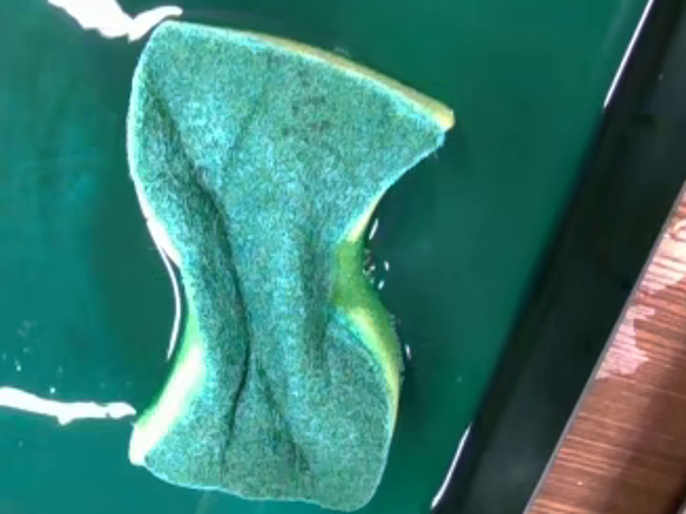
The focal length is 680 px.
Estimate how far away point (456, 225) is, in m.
0.188
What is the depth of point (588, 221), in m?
0.180
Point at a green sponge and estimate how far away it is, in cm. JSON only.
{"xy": [280, 135], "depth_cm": 14.6}
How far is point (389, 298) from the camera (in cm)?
19.5
